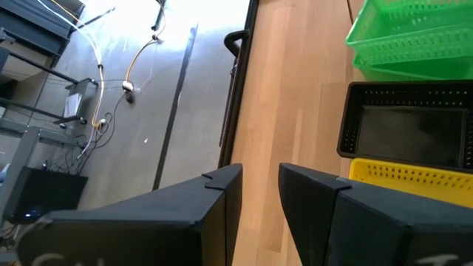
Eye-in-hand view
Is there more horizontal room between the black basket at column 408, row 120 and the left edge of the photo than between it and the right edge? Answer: yes
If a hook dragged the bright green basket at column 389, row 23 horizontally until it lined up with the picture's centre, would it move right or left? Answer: left
